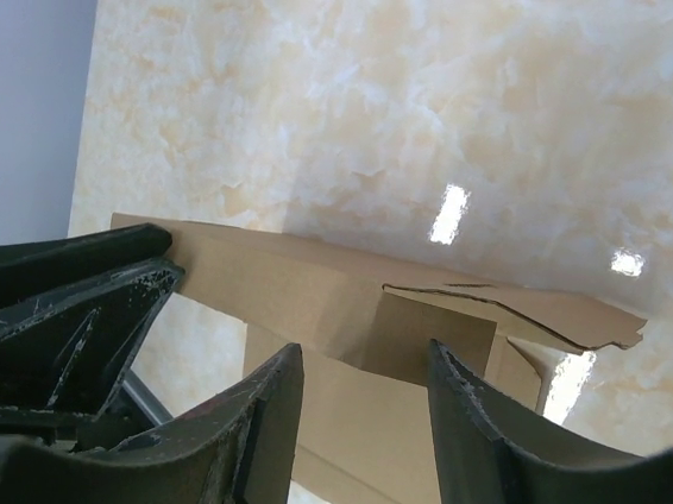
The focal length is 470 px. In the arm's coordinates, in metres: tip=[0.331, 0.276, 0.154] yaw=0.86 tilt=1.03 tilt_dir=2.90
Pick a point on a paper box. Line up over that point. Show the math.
Paper box: pixel (331, 296)
Where the gripper would land: (372, 351)
Offset right in the image ≈ -0.018 m
Offset up in the image ≈ 0.018 m
Image right, in the arm's axes = (cos(yaw), sin(yaw)) = (cos(0.86), sin(0.86)) = (0.652, 0.758)
Image up, in the arm's axes = (-sin(yaw), cos(yaw)) = (-0.758, 0.652)
Move = offset right · image right + offset up · image up = -0.018 · (0.652, 0.758) + 0.018 · (-0.758, 0.652) = (-0.025, -0.002) m
New position = tip + move = (0.331, 0.276) + (-0.025, -0.002) = (0.306, 0.274) m
Length of the move = √((-0.025)² + (-0.002)²) = 0.025 m
Lined up to begin with (within 0.02 m)? 0.025 ≥ 0.02, so no
